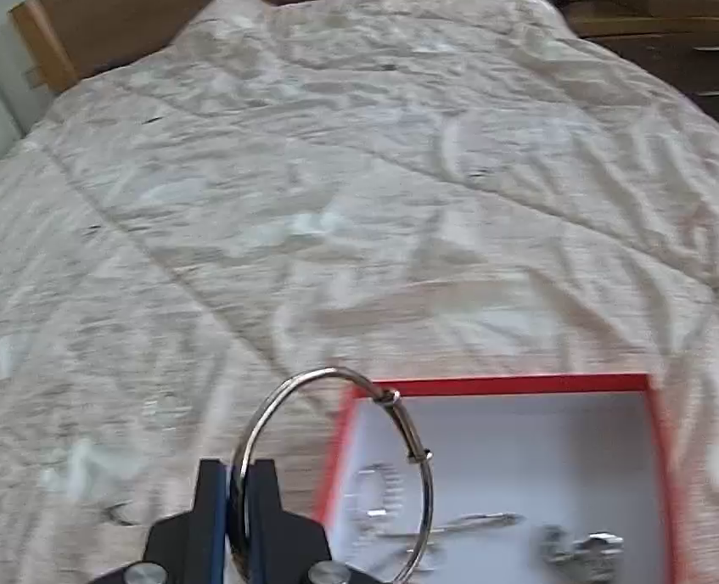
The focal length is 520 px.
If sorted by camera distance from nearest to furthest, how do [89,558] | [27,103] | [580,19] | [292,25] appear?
[89,558] < [292,25] < [580,19] < [27,103]

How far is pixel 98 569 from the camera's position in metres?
0.296

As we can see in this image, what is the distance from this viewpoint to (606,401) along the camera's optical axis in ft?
1.035

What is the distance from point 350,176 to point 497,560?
18.81 inches

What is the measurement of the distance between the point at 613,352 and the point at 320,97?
2.276 ft

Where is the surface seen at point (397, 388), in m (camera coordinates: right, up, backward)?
(0.026, -0.062, -0.339)

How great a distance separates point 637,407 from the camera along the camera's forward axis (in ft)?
0.997

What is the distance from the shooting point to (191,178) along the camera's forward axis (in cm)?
76.0

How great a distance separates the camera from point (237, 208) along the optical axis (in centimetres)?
64.0

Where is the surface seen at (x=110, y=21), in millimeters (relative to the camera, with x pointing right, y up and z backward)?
(-798, 970, -1488)

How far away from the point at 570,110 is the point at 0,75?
2.002 meters

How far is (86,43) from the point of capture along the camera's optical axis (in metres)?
1.527

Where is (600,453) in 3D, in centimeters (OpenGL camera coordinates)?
(16.2, -9.8, -30.2)

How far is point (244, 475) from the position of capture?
4.40 inches

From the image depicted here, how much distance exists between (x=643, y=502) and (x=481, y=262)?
234mm

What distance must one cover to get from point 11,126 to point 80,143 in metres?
0.987

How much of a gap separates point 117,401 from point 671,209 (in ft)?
1.825

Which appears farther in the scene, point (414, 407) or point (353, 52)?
point (353, 52)

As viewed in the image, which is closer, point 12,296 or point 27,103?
point 12,296

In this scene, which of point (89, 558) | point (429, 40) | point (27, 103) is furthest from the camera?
point (27, 103)

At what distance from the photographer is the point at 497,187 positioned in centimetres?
55.5

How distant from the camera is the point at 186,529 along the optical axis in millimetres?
86

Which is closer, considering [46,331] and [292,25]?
[46,331]
